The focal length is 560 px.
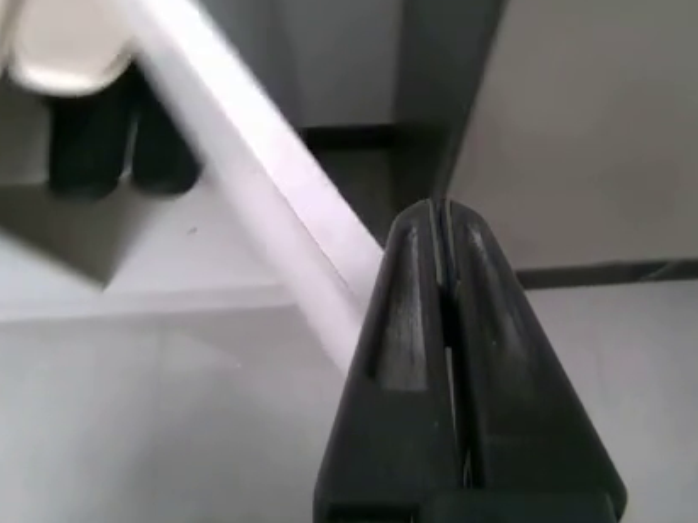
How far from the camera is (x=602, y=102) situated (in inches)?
12.76

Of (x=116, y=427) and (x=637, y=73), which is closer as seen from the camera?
(x=637, y=73)

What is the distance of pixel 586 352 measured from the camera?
3.297 ft

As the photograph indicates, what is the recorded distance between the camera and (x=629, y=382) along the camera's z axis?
98.5 centimetres

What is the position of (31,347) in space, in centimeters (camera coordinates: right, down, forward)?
(-57.7, 15.6, 106.7)

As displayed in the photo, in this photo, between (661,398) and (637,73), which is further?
(661,398)

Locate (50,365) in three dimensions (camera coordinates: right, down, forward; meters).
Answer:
(-0.534, 0.187, 1.048)

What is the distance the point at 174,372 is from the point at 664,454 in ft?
2.925

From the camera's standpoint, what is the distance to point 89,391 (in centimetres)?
103.9

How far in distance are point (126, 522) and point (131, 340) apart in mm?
307

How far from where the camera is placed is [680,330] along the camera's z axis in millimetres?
1005

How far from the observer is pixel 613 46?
279mm

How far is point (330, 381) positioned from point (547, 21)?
851mm

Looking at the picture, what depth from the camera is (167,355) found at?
103.6cm

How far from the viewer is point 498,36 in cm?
27.3

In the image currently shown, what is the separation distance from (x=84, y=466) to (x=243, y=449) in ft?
0.904

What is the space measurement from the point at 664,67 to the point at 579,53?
0.056 meters

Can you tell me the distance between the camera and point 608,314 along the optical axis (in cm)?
101.7

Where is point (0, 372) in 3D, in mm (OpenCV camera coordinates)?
(-633, 203, 1072)

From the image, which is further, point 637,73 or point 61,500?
point 61,500

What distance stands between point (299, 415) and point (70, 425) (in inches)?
15.95
